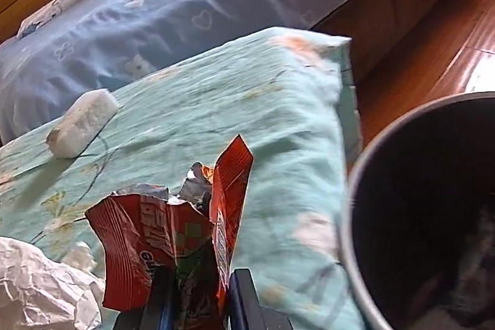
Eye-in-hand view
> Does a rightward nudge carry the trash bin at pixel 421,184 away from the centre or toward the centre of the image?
Away from the centre.
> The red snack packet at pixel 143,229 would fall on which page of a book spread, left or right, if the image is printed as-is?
Left.
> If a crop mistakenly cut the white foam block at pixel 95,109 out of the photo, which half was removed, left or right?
Left.
